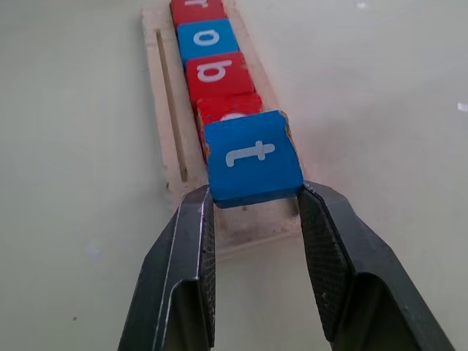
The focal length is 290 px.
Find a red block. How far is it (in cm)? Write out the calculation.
Position in the image: (218, 76)
Endpoints: (188, 84), (247, 69)
Span in the image = √((247 − 188)² + (84 − 69)²) = 61 px
Actual span ≈ 3.1 cm
Distance from the camera = focal length × actual span ÷ span in the image = 290 × 3.1 ÷ 61 = 14.7 cm
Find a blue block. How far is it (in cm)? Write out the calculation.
Position in the image: (254, 167)
Endpoints: (208, 167), (294, 151)
Span in the image = √((294 − 208)² + (167 − 151)²) = 87 px
Actual span ≈ 3.0 cm
Distance from the camera = focal length × actual span ÷ span in the image = 290 × 3.0 ÷ 87 = 10.0 cm
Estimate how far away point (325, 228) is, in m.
0.070
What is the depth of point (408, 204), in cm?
12.3
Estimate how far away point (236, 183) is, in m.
0.095
